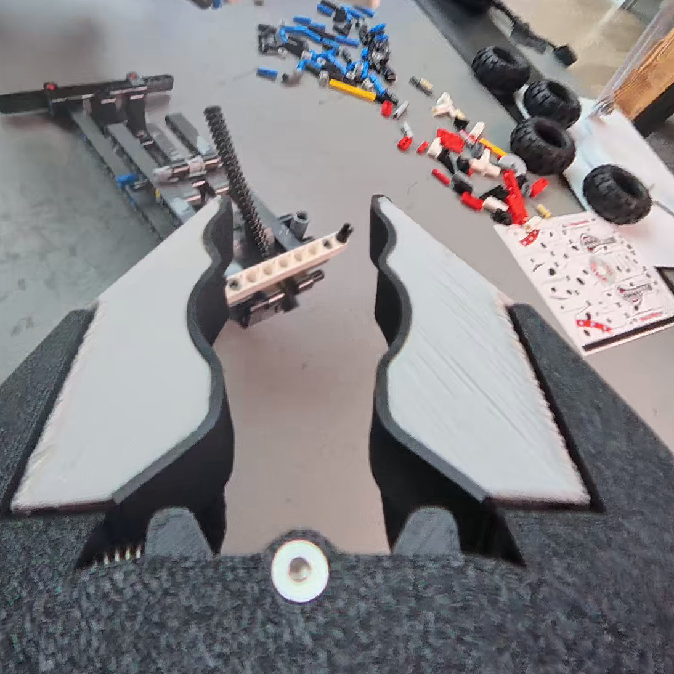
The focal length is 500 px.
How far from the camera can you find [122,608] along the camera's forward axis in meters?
0.053

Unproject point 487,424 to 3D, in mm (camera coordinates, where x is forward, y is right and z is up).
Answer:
(77, 21, -11)

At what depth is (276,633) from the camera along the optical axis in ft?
0.173

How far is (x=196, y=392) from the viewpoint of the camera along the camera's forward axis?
7.8cm

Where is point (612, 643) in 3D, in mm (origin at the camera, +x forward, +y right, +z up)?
(54, 26, -28)

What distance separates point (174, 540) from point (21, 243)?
21.5 centimetres

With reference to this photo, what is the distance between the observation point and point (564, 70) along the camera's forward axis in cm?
56.3

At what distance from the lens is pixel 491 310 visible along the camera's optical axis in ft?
0.313

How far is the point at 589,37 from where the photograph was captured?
107.98 inches

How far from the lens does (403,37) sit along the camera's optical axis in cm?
45.8

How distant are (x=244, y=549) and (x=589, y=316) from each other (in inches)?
10.87

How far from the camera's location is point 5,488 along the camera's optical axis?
65mm

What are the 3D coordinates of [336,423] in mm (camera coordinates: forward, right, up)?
(246, -1, -37)

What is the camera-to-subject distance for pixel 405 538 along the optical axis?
0.064 meters
